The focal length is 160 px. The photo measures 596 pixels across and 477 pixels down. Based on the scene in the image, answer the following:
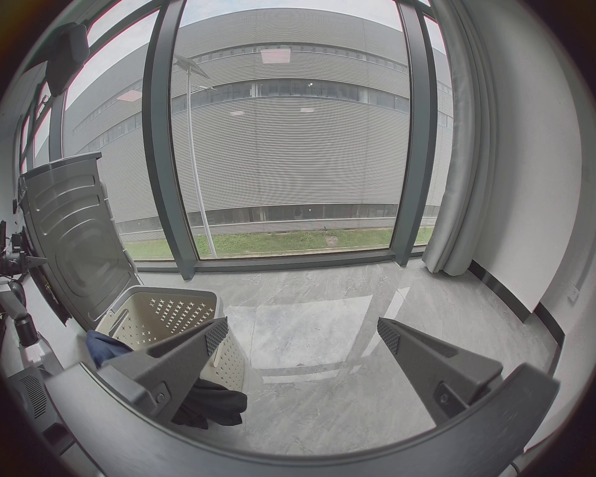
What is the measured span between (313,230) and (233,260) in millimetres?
574

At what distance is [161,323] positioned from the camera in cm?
44.4

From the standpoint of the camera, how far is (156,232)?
0.90 m

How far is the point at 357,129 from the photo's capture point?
0.77 meters

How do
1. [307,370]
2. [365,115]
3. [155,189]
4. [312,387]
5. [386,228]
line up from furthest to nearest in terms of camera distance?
[386,228] → [365,115] → [155,189] → [307,370] → [312,387]

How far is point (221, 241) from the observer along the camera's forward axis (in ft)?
3.31

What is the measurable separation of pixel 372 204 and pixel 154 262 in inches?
65.18

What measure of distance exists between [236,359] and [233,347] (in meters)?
0.05

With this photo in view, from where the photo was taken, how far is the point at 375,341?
0.58m

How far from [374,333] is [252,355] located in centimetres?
52.5

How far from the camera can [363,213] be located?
1014 millimetres

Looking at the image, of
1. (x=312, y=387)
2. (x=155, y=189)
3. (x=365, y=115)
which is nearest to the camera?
(x=312, y=387)

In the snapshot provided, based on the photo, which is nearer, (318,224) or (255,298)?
(255,298)

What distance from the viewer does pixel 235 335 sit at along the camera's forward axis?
2.024ft

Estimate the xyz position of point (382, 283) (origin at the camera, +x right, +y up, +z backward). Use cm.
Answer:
(51.4, -27.4, -90.2)

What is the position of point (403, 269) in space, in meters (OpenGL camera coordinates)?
(0.737, -0.218, -1.009)

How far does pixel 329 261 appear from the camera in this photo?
3.465 ft

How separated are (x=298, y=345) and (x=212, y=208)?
0.86 m

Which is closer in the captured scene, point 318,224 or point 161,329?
point 161,329

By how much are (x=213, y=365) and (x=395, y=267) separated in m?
1.16

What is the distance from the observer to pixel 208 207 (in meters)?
0.90

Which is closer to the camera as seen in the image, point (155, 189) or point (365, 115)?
point (155, 189)

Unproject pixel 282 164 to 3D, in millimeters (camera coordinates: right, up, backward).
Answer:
(-88, 403, -833)
